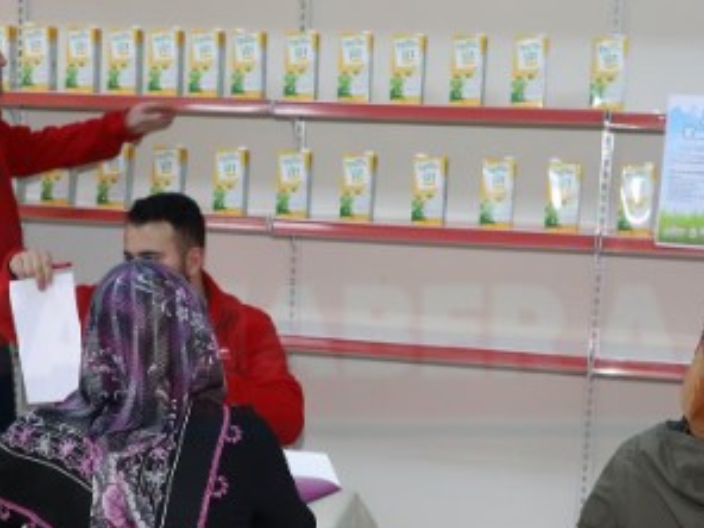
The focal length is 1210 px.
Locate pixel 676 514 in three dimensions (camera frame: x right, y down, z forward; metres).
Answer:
(0.45, 0.35, 1.66)

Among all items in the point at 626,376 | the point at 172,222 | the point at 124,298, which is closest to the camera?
the point at 124,298

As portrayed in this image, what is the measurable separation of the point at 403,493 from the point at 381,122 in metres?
1.25

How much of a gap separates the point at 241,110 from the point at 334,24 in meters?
0.53

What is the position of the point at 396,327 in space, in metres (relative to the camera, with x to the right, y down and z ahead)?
(0.15, 0.21, 4.02)

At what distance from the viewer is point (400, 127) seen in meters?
3.96

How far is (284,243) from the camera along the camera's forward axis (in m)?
4.08

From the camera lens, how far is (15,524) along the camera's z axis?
1741 mm

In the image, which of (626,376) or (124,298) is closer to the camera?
(124,298)

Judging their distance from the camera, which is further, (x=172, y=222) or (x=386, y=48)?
(x=386, y=48)

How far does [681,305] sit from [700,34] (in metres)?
0.84

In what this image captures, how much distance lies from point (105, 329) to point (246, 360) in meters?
1.29

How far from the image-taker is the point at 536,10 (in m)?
3.86

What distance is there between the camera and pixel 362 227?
3611 millimetres

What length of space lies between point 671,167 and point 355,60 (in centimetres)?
98

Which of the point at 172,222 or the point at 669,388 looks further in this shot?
the point at 669,388

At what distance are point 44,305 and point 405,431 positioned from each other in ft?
5.48

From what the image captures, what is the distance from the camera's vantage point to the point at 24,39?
3.85 meters

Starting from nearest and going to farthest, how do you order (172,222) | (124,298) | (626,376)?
(124,298) → (172,222) → (626,376)

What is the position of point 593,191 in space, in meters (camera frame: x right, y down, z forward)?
(0.77, -0.23, 3.87)

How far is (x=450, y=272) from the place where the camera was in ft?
13.1

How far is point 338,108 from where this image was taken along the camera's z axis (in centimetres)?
364

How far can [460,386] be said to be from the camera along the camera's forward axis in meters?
4.01
